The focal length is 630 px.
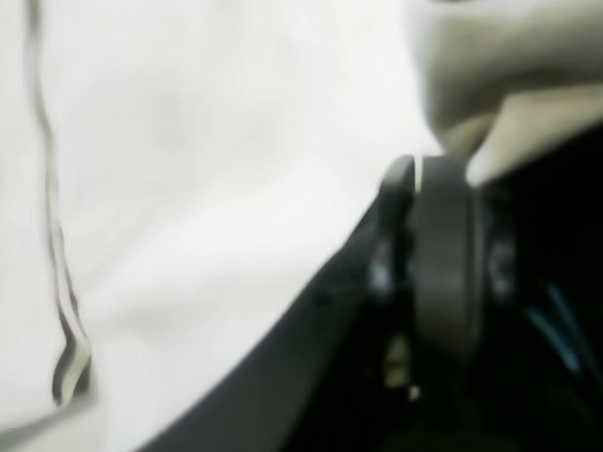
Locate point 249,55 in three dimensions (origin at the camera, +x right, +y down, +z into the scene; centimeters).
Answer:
(-1.1, -4.0, 15.9)

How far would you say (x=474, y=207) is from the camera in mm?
94

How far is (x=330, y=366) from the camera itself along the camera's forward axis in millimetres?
75

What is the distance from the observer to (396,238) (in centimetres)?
9.4

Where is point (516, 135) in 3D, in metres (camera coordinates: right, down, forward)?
(0.036, -0.015, 0.102)

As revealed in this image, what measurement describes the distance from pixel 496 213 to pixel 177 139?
4.01 inches

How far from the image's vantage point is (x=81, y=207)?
0.193m

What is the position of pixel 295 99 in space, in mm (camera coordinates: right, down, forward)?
(0, -29, 151)

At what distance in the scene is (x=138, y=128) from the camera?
181 mm

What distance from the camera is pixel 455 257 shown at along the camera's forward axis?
0.088m

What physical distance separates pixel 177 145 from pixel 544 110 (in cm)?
10.0

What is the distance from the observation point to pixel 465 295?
0.284ft

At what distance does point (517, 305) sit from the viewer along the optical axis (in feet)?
0.275

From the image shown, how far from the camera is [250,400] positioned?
0.230 feet
